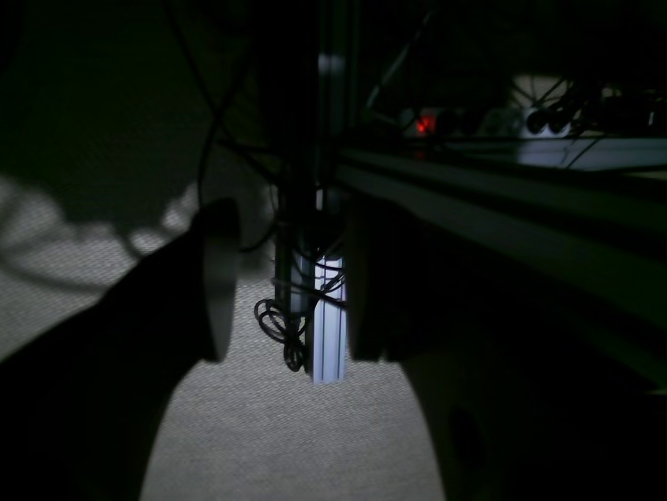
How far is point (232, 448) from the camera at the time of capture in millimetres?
642

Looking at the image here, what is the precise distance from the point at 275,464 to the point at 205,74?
65.2 cm

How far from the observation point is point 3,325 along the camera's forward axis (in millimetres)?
507

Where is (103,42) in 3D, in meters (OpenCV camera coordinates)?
(-0.293, -0.264, 0.458)

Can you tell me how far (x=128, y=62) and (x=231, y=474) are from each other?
0.673m

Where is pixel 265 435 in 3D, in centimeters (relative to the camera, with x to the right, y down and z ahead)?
(-12.0, 32.6, 65.2)

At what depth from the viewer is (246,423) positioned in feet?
2.090

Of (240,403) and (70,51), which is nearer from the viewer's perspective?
(70,51)

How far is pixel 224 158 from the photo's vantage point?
0.531 metres

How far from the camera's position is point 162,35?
473 millimetres

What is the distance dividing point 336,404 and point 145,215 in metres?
0.452

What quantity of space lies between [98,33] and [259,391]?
22.41 inches

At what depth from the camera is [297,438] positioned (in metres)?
0.670

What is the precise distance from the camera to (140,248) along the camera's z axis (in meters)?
0.530

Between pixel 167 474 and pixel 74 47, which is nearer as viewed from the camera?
pixel 74 47

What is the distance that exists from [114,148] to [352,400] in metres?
0.557

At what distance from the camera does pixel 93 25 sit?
45.1 cm

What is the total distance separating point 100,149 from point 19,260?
19.6 centimetres

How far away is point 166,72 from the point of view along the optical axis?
48.4 cm

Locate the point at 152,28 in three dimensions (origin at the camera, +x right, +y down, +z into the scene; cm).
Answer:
(-23.3, -28.4, 46.8)
